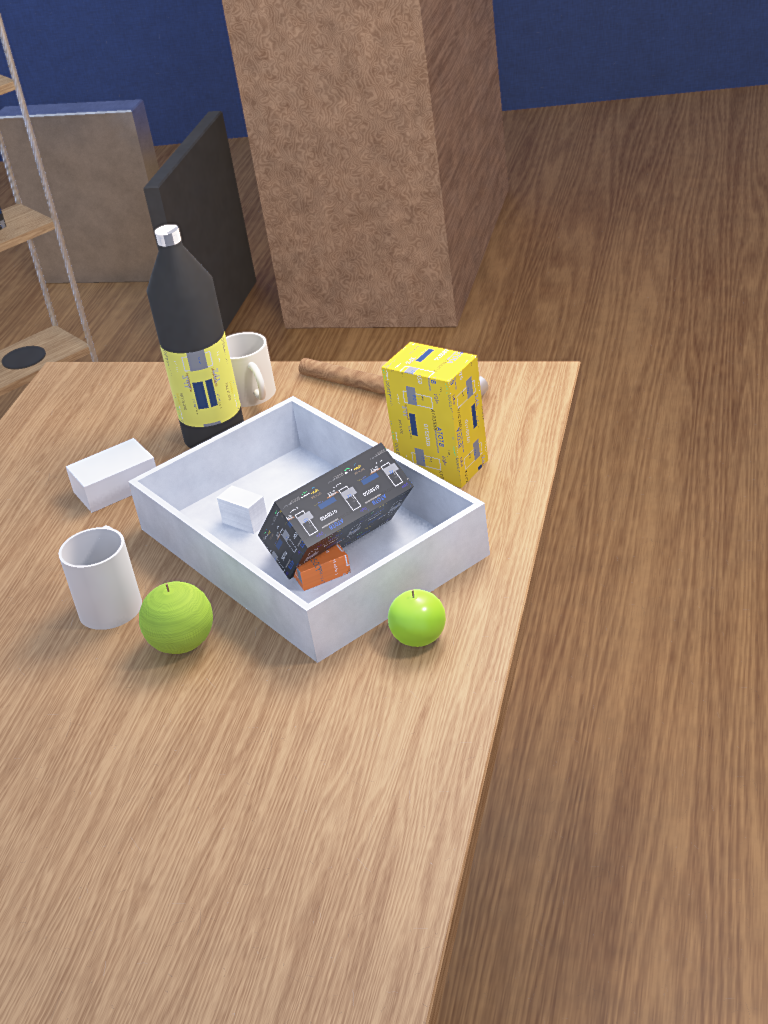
> Depth estimate for the box located at (335, 508), please. Give it in metres. Reply in plain English.
I'd estimate 1.67 meters.
> what depth is the block located at (242, 509) at
Give it in metres. Reply in plain English.
1.79 meters, roughly.
> Range to pixel (173, 1004) (metres)? Reply in plain English.
Maybe 1.25 meters.
> Tell me how far into the scene pixel (492, 723) sits, measured from the camera. Give it in metres. Reply in plain English.
1.48 meters or so.
> Estimate depth: pixel (396, 457). Give it in metres. Reply in plain English.
It's roughly 1.77 meters from the lens.
> depth check: pixel (669, 735) vs pixel (349, 1010), which is farther
Reply in plain English.
Pixel (669, 735) sits farther back.
> Range to pixel (492, 89) (metres)? Reply in plain English.
Pixel (492, 89) sits about 4.21 meters away.
> Depth to pixel (75, 247), please. Give it in metres. Reply in plain English.
Estimated at 4.29 meters.
